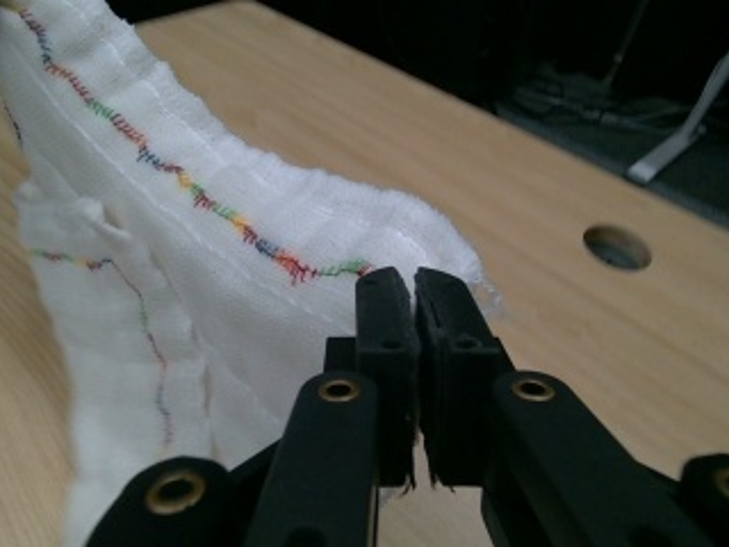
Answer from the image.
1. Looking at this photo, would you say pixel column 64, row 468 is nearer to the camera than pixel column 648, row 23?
Yes
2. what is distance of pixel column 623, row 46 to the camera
186.8 cm
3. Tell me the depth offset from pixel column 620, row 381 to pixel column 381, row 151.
13.7 cm
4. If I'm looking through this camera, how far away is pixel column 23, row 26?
18.3 cm
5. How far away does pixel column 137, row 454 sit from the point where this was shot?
22.1 cm
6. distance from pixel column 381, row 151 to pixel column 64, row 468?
31.1 cm
